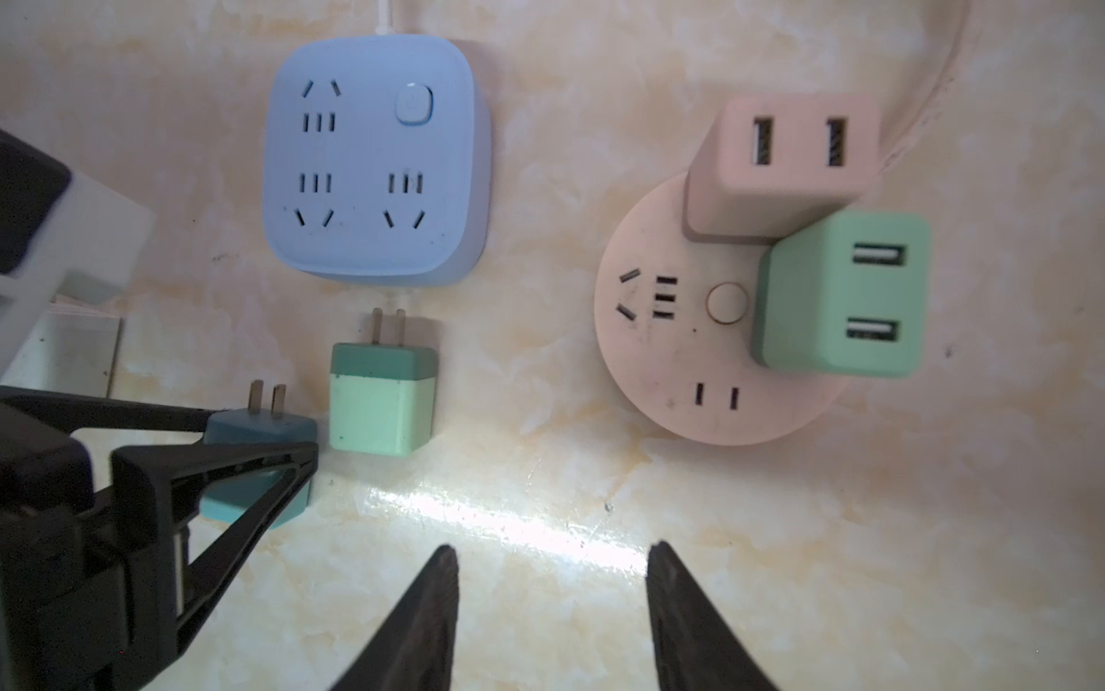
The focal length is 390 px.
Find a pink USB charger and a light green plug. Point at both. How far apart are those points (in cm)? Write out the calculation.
Pink USB charger: pixel (777, 162), depth ≈ 10.2 cm
Light green plug: pixel (383, 401), depth ≈ 16.7 cm
Difference in the image plane ≈ 14.8 cm
Depth difference = 16.7 - 10.2 = 6.5 cm
Total distance = sqrt(difference in the image plane^2 + depth difference^2) = sqrt(14.8^2 + 6.5^2) = 16.2 cm
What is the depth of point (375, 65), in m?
0.166
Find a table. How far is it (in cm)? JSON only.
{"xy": [777, 539], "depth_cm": 17.0}
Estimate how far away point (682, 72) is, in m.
0.178
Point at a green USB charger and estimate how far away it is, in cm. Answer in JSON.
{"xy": [844, 292], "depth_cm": 10.0}
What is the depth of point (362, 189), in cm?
16.6
